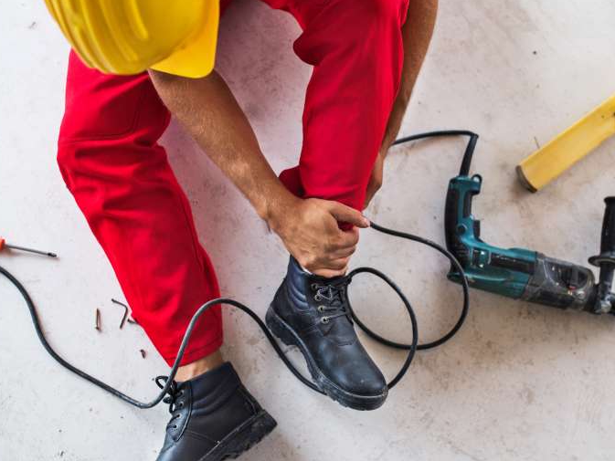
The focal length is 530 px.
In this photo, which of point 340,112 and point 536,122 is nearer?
point 340,112

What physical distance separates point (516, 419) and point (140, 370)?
0.83 m

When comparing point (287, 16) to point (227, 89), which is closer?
point (227, 89)

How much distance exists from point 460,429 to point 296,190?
63cm

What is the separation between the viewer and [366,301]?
1.19 meters

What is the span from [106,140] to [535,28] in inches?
41.9

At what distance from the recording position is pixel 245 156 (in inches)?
35.4

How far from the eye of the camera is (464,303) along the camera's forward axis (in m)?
1.13

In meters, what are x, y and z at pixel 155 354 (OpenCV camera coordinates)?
(-0.33, 0.27, 1.18)

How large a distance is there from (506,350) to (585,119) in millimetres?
578

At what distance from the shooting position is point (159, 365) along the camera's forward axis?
1172 mm

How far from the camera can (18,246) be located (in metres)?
1.23

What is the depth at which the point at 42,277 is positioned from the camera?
1221 mm

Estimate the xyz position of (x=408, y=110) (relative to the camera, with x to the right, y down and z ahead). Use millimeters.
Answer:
(249, -294, 1291)

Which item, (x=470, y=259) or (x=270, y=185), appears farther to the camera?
(x=470, y=259)

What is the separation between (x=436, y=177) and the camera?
1.25m

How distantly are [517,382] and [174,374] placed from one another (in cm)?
73

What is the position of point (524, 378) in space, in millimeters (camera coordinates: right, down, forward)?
(488, 332, 1136)

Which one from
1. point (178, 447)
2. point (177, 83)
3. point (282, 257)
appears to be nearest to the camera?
point (177, 83)

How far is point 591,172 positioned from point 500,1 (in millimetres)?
498

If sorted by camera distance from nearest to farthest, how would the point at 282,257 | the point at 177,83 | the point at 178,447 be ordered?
the point at 177,83, the point at 178,447, the point at 282,257

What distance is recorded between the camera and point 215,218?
1249 millimetres

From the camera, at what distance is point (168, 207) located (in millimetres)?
1060
